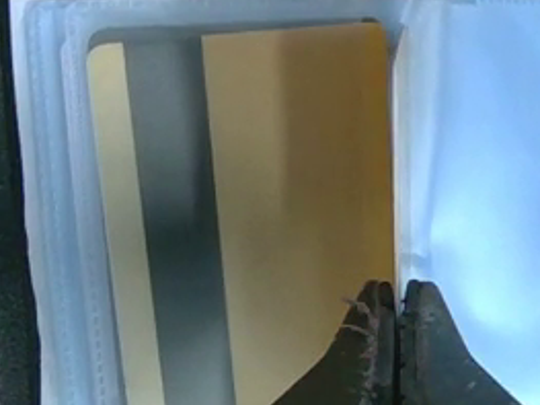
depth to the spot at (79, 278):
6.0 inches
camera depth of the spot at (317, 354):
6.7 inches
camera range to the spot at (265, 64):
6.2 inches
the spot at (358, 179) distance from the spot at (79, 278):
2.1 inches
measured distance the spot at (87, 329) to the spot at (317, 354):
1.7 inches
